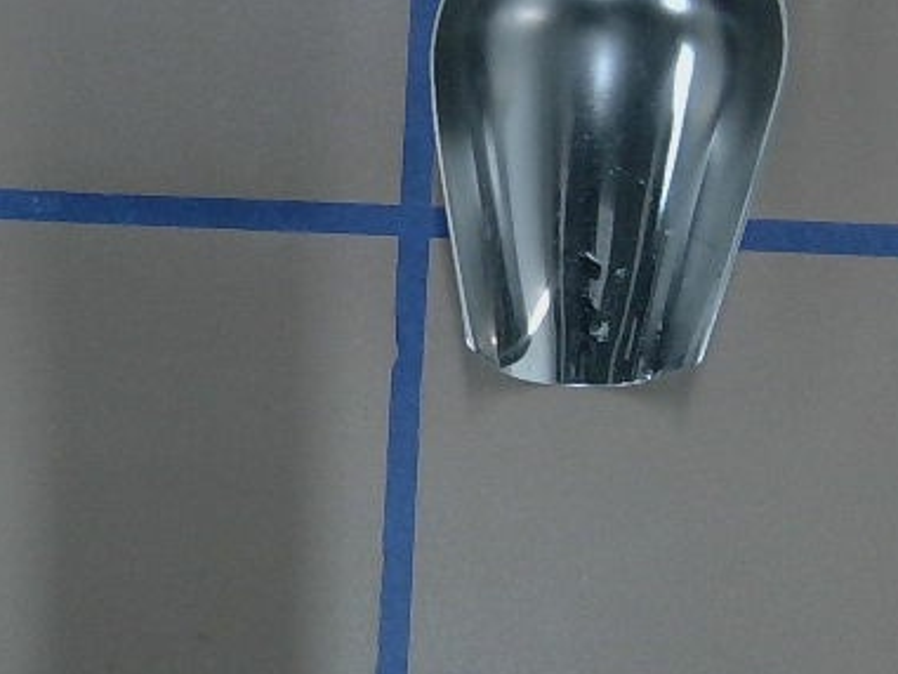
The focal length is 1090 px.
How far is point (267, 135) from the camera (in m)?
0.349
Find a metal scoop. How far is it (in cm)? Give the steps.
Location: (611, 24)
Edge pixels: (434, 57), (783, 57)
Span in the image = 783 - 434 = 349 px
Physical span ≈ 9.8 cm
Depth = focal length × physical span / span in the image = 1090 × 9.8 / 349 = 30.6 cm
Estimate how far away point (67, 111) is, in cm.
35.3
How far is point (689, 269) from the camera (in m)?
0.316
